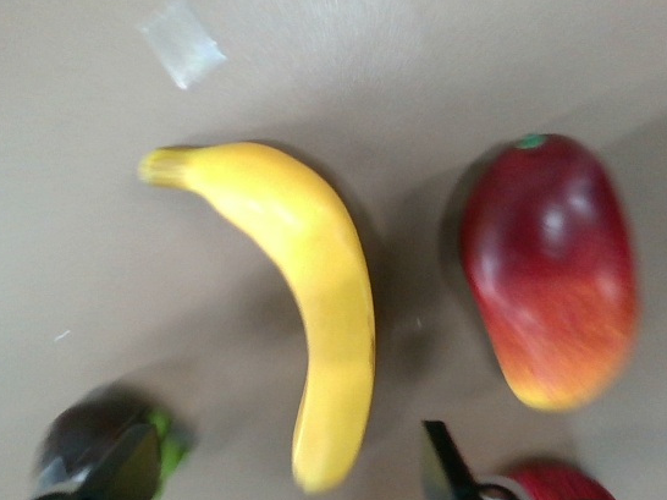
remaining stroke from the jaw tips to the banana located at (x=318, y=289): 3.8 centimeters
